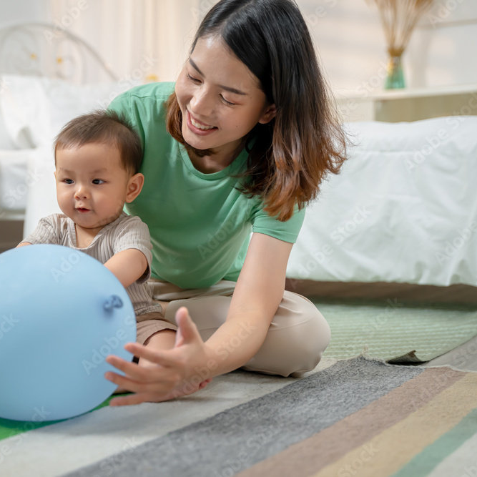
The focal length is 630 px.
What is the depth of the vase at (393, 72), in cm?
368.6
